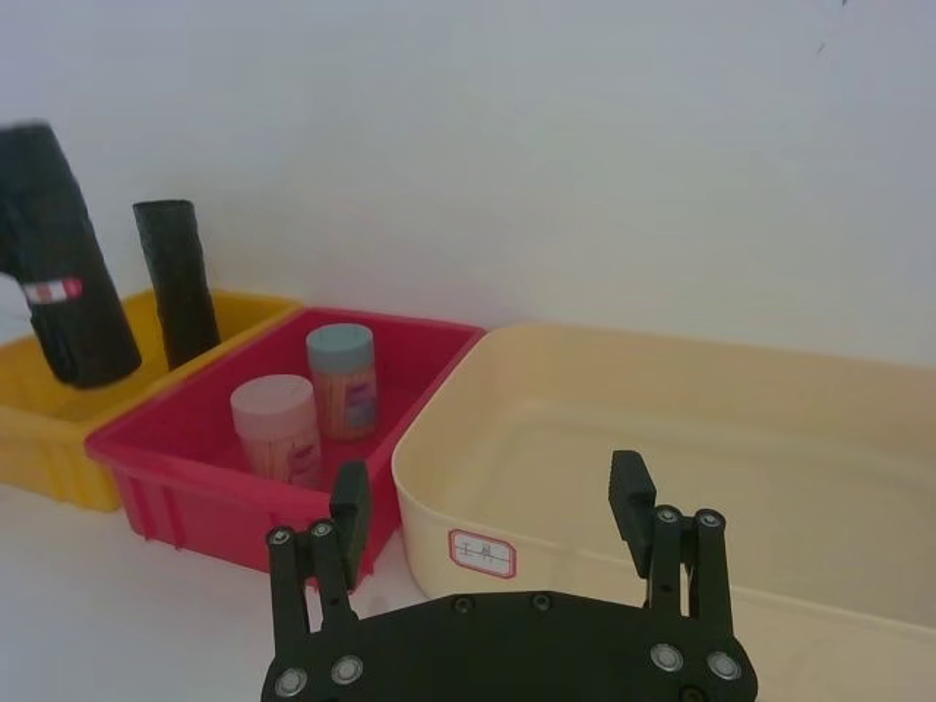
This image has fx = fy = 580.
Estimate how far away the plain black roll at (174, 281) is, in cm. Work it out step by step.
True size ≈ 4.1 cm
Opposite edges: (153, 286), (204, 275)
Size in pixels = sqrt((204 - 153)^2 + (286 - 275)^2) = 52 px
Distance from the camera = focal length * true size / size in pixels = 580 * 4.1 / 52 = 45.7 cm
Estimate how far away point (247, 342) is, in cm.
45.4
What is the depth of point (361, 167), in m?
0.476
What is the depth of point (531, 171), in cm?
43.4
